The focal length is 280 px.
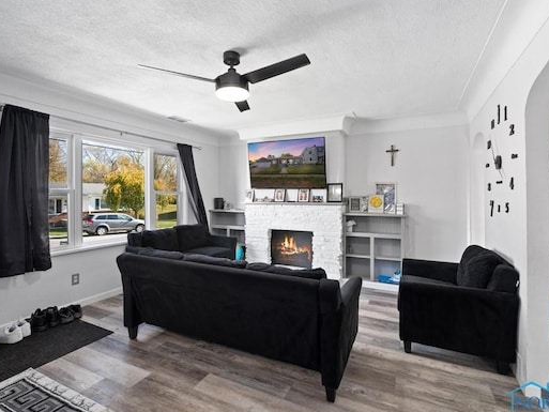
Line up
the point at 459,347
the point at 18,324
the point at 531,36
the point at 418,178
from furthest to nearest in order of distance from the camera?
the point at 418,178
the point at 18,324
the point at 459,347
the point at 531,36

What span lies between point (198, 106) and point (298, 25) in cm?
229

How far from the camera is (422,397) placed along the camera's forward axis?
1.95 metres

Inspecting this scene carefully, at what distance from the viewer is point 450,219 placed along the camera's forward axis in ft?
14.0

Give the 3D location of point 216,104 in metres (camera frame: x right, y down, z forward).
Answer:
(-0.79, -1.41, 3.90)

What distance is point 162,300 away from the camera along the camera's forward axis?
2.60m

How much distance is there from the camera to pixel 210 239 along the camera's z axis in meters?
5.16

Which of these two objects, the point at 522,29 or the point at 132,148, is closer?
the point at 522,29

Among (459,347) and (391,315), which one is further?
(391,315)

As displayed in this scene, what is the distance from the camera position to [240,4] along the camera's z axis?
186cm

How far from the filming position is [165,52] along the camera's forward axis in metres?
2.49

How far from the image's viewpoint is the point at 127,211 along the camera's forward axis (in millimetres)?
4524

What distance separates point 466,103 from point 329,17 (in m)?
2.86

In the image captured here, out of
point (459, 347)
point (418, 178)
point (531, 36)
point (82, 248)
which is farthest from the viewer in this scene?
point (418, 178)

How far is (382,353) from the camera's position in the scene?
2508 millimetres

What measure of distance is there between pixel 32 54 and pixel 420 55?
11.4 feet

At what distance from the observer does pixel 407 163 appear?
4517 mm

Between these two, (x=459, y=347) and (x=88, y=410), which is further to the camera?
(x=459, y=347)

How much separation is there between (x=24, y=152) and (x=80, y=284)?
1702mm

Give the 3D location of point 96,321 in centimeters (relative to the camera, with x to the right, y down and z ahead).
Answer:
(-199, 130, 323)

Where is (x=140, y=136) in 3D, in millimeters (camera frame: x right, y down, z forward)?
(-2105, -1102, 4501)

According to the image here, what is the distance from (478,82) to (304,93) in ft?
6.33

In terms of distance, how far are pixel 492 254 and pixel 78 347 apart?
3882mm
